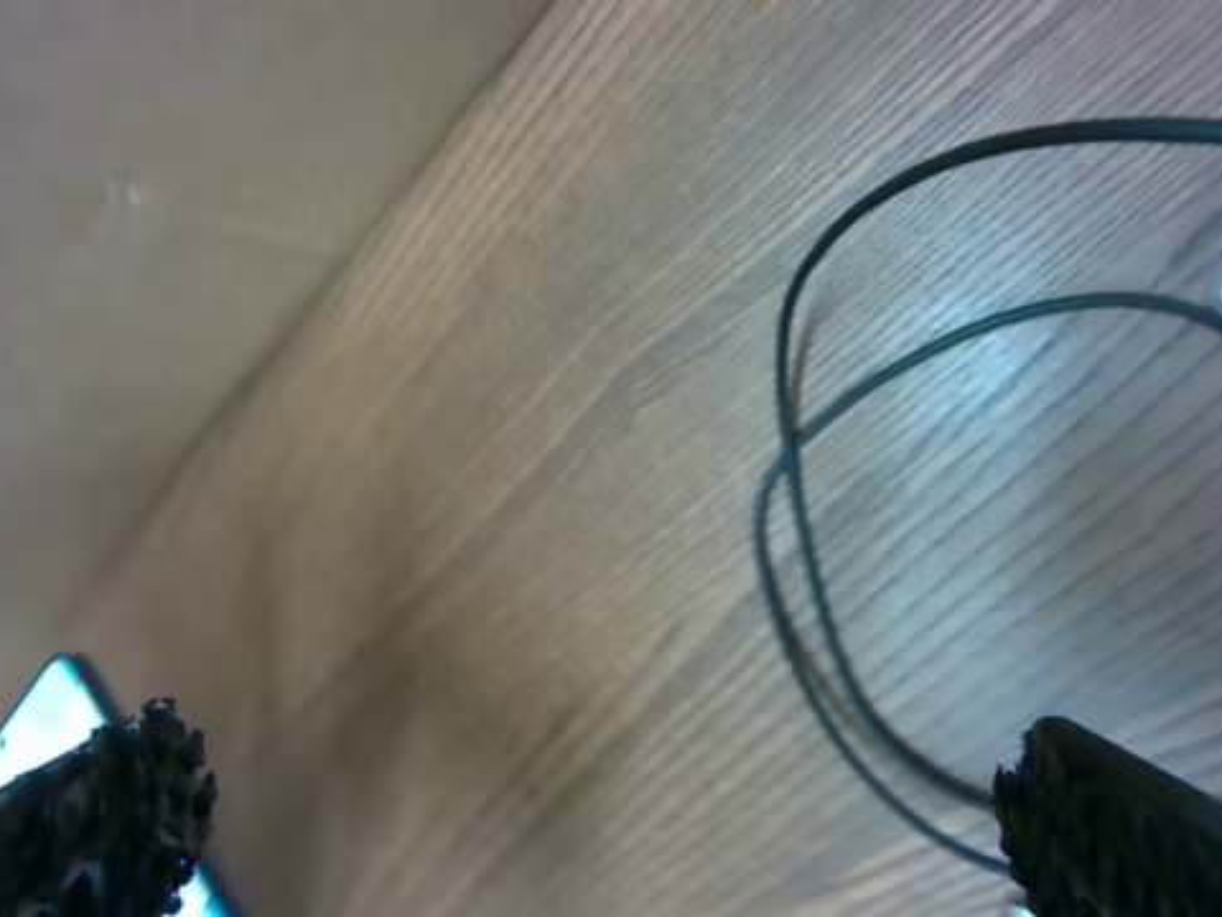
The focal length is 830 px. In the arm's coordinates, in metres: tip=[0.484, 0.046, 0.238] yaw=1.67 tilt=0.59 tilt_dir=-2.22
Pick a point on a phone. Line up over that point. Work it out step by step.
Phone: pixel (64, 709)
Where the gripper would land: (908, 528)
Error right in the picture ≈ -0.224 m
Error up in the picture ≈ -0.051 m
Picture right, in the arm's axes = (cos(yaw), sin(yaw)) = (cos(1.67), sin(1.67)) = (-0.099, 0.995)
Picture up, in the arm's axes = (-sin(yaw), cos(yaw)) = (-0.995, -0.099)
Move = error right × picture right + error up × picture up = -0.224 × (-0.099, 0.995) + (-0.051) × (-0.995, -0.099) = (0.073, -0.218) m
Goal = tip + move = (0.484, 0.046) + (0.073, -0.218) = (0.557, -0.172) m
Length of the move = √(0.073² + (-0.218)²) = 0.230 m
Already lined up (within 0.02 m)? 0.230 ≥ 0.02, so no
